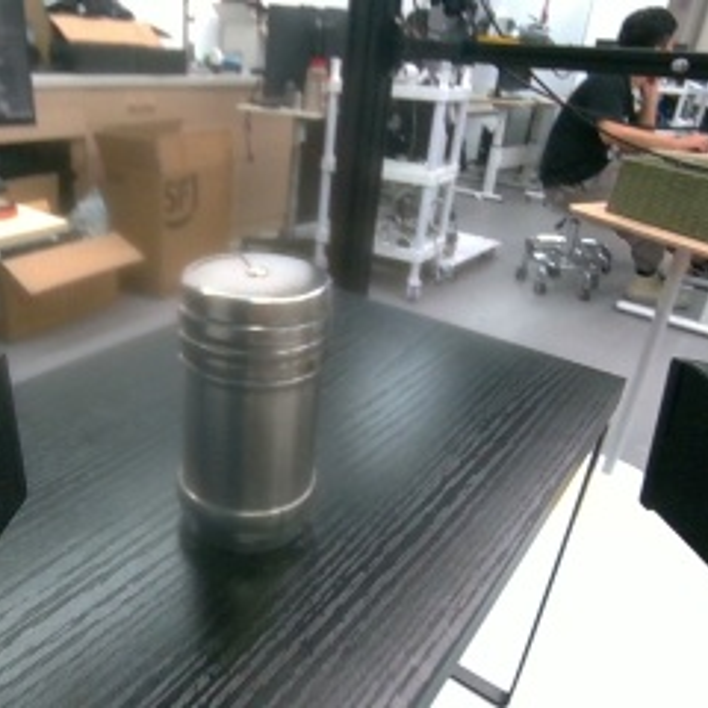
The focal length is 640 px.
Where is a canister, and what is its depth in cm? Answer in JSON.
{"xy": [252, 399], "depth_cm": 16.3}
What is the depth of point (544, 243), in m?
3.301
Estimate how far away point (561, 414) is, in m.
0.270
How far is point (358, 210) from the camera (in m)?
1.358
